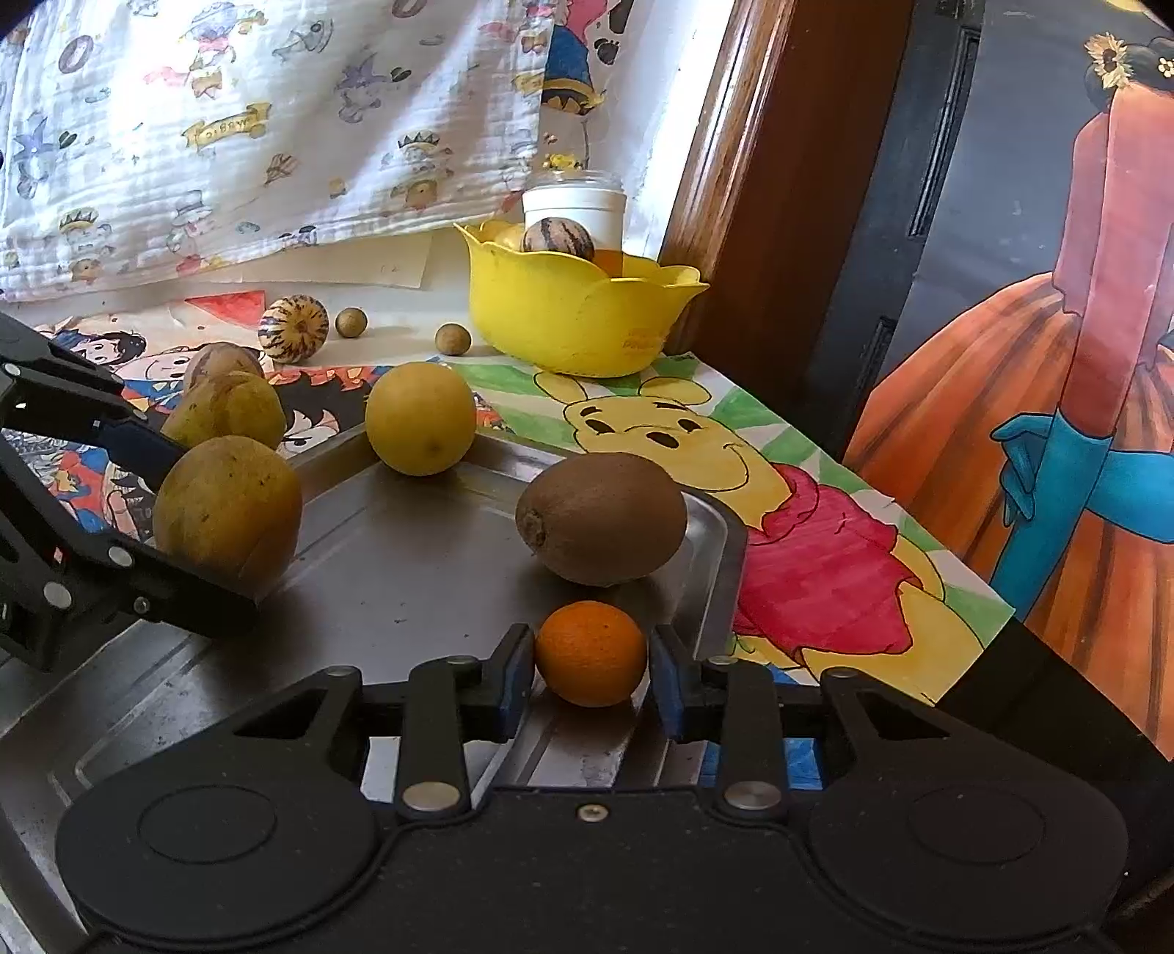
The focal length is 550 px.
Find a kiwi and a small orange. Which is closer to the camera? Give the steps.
Kiwi: pixel (602, 519), depth ≈ 18.8 cm
Small orange: pixel (592, 652), depth ≈ 13.9 cm
Compare the depths: 13.9 < 18.8
Closer: small orange
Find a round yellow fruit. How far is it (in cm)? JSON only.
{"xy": [418, 419], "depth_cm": 23.5}
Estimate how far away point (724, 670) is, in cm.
9.9
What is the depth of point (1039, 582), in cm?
44.4
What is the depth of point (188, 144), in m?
0.259
